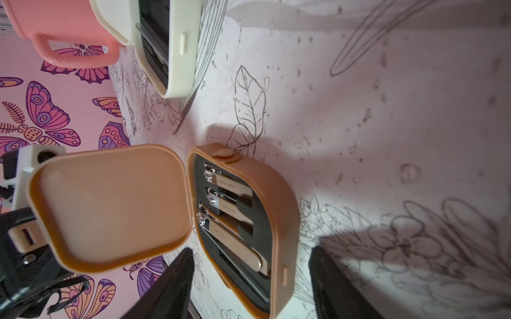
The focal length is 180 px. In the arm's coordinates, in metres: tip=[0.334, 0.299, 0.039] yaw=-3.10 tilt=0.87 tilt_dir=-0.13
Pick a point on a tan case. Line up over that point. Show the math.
Tan case: pixel (121, 216)
Where the gripper would land: (267, 246)
Gap right in the image: about -0.125 m
Gap up in the image: about -0.024 m, after correcting for the viewing angle (in raw pixels, the point is above the landing spot)
Image right, in the arm's axes = (cos(yaw), sin(yaw)) = (cos(-3.10), sin(-3.10)) = (-0.999, -0.042)
Image up, in the arm's axes = (-sin(yaw), cos(yaw)) = (0.042, -0.999)
Move = gap right * image right + gap up * image up = -0.125 * (-0.999, -0.042) + (-0.024) * (0.042, -0.999) = (0.124, 0.029) m
Target = tip + move = (0.334, 0.299) + (0.124, 0.029) = (0.458, 0.328) m
Distance to move = sqrt(0.124^2 + 0.029^2) = 0.127 m
Lined up before the move (within 0.02 m)? 0.127 >= 0.02, so no
